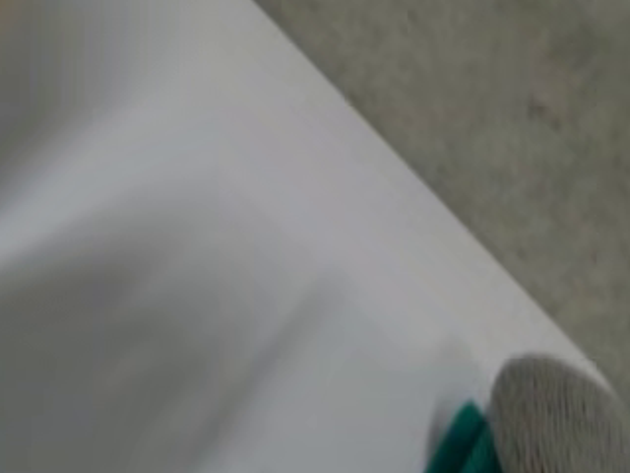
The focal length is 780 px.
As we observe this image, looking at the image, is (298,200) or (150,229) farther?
(298,200)

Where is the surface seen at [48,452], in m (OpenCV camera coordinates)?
(-0.078, 0.063, 0.232)

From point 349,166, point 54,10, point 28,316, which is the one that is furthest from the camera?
point 349,166

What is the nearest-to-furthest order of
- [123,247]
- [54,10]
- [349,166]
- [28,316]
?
[28,316] → [123,247] → [54,10] → [349,166]

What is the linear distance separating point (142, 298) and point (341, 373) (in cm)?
10.7

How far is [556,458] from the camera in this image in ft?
0.892

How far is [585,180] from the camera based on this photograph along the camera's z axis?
0.601 meters

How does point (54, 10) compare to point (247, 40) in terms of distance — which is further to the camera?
point (247, 40)

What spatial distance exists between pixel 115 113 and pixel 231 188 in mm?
69

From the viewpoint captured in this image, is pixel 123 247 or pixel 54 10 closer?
pixel 123 247

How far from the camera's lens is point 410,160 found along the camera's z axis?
0.639 m

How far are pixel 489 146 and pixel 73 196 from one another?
39.0cm

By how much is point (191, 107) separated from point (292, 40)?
23.0 cm

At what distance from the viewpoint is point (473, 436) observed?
1.287 feet

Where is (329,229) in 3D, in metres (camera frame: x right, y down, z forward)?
(0.009, -0.004, 0.448)

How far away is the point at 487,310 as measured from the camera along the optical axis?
55.0cm

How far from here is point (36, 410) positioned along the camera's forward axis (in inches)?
9.36

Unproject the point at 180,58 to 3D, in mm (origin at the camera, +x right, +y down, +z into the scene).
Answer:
(-80, -106, 457)

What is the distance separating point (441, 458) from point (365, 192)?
209 millimetres

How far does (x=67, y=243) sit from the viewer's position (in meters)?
0.290

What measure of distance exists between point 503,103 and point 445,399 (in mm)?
275

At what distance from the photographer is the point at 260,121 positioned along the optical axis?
18.84 inches

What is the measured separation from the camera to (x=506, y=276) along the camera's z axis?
63.5 centimetres
